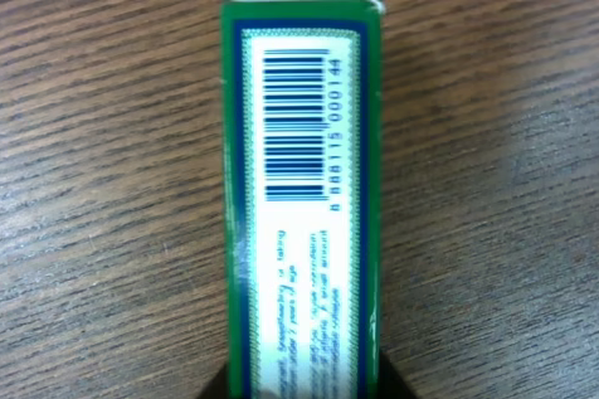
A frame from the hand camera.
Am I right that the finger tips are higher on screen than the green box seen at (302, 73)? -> no
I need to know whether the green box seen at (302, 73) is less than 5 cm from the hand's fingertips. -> no
